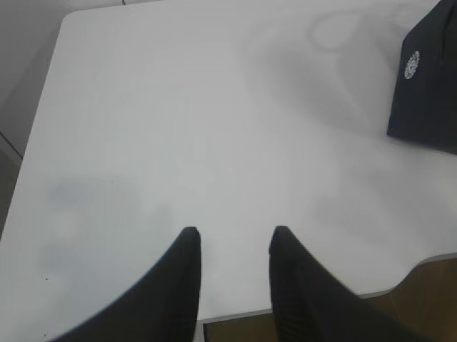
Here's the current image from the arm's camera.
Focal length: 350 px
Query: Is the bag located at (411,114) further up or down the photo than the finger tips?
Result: Up
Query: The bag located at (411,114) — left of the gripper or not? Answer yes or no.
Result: No
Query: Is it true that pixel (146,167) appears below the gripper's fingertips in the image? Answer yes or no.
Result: No
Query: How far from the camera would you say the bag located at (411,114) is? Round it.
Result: 16 inches
